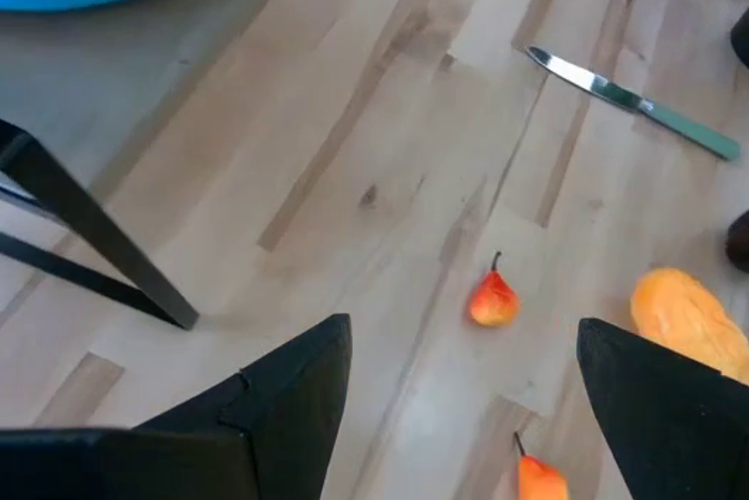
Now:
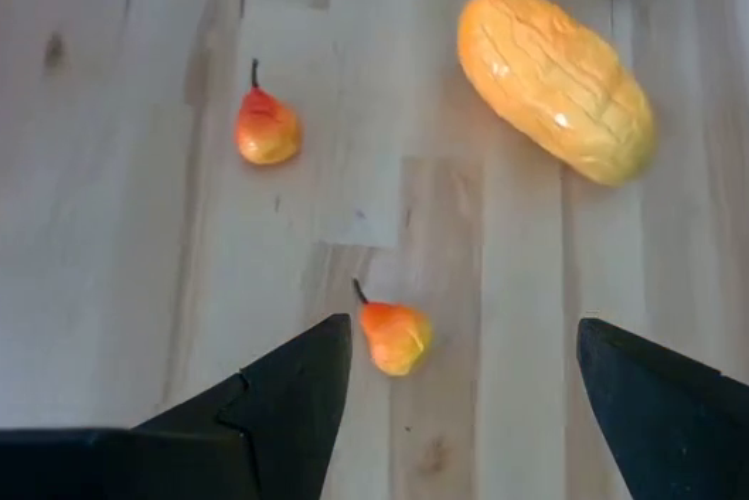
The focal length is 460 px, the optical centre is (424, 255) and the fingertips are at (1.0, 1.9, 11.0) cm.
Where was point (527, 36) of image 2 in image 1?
[695, 315]
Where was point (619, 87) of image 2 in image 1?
[748, 370]
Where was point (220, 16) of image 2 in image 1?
[475, 211]
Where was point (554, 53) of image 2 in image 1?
[710, 332]
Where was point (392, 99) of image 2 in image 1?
[572, 307]
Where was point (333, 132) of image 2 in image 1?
[528, 316]
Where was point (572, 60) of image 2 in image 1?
[722, 342]
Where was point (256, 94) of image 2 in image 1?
[495, 276]
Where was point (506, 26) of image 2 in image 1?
[682, 302]
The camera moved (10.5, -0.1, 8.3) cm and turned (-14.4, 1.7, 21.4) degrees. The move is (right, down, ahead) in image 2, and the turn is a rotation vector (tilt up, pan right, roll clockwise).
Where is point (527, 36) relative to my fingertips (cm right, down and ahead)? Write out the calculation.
Same point in image 1: (695, 315)
Lens distortion: small
With the camera's turn undone = (695, 315) rotated by (14.4, -1.7, -21.4) degrees = (666, 100)
Parallax in x = 666 - 527 = 139 px
Pixels from centre = 666 - 424 = 242 px
Depth = (focal length * move right - pixels from centre * move ahead) / parallax = (460 * 10.5 - 242 * 8.3) / 139 = (4830 - 2008.6) / 139 = 2821.4 / 139 = 20.3 cm
Right of the camera = (x - centre x) * depth / focal length = (527 - 424) * 20.3 / 460 = 4.5 cm
Down from the camera = (y - centre y) * depth / focal length = (36 - 255) * 20.3 / 460 = -9.7 cm
From the fingertips = (right, down, depth) - fingertips = (4.5, -9.7, 20.3) - (1.0, 1.9, 11.0) = (3.5, -11.6, 9.3) cm
Between the fingers? no
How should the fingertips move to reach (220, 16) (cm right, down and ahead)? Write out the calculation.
Same point in image 1: (475, 211)
Lens distortion: small
With the camera's turn undone = (475, 211) rotated by (14.4, -1.7, -21.4) degrees = (421, 77)
Parallax in x = 421 - 220 = 201 px
Pixels from centre = 421 - 424 = -3 px
Depth = (focal length * move right - pixels from centre * move ahead) / parallax = (460 * 10.5 - (-3) * 8.3) / 201 = (4830 - (-24.9)) / 201 = 4854.9 / 201 = 24.2 cm
Right of the camera ≈ -10.8 cm
Down from the camera ≈ -12.8 cm
From the fingertips = (right, down, depth) - fingertips = (-10.8, -12.8, 24.2) - (1.0, 1.9, 11.0) = (-11.8, -14.7, 13.2) cm
Between the fingers? no
